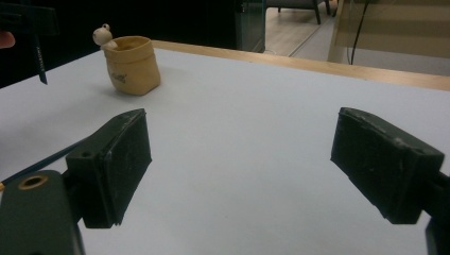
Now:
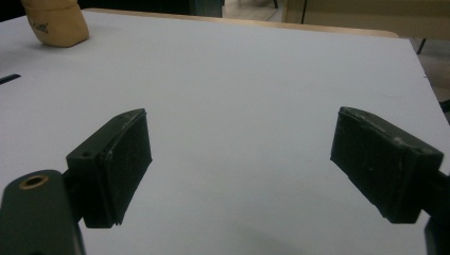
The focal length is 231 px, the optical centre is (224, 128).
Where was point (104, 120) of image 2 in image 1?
[200, 213]
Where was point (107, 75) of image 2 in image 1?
[189, 141]
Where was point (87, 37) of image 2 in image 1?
[158, 84]
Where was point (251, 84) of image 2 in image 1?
hidden
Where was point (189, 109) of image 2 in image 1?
[296, 207]
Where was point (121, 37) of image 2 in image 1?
[192, 84]
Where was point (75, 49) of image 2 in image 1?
[149, 98]
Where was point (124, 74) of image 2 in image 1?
[207, 141]
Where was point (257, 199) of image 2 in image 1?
out of view
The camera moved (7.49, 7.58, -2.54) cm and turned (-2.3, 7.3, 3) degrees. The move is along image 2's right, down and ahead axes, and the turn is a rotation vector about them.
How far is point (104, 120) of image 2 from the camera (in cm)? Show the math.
In image 1: (200, 213)
Lens distortion: small
Corrected for the turn = (200, 213) rotated by (2.3, -7.3, -3) degrees = (175, 206)
Parallax in y = 206 - 120 = 86 px
Pixels from centre = 206 - 128 = 78 px
Depth = (focal length * move down - pixels from centre * move ahead) / parallax = (231 * 7.58 - 78 * (-2.54)) / 86 = (1750.98 - (-198.12)) / 86 = 1949.1 / 86 = 22.7 cm
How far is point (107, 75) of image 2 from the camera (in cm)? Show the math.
In image 1: (189, 141)
Lens distortion: small
Corrected for the turn = (189, 141) rotated by (2.3, -7.3, -3) degrees = (159, 135)
Parallax in y = 135 - 75 = 60 px
Pixels from centre = 135 - 128 = 7 px
Depth = (focal length * move down - pixels from centre * move ahead) / parallax = (231 * 7.58 - 7 * (-2.54)) / 60 = (1750.98 - (-17.78)) / 60 = 1768.76 / 60 = 29.5 cm
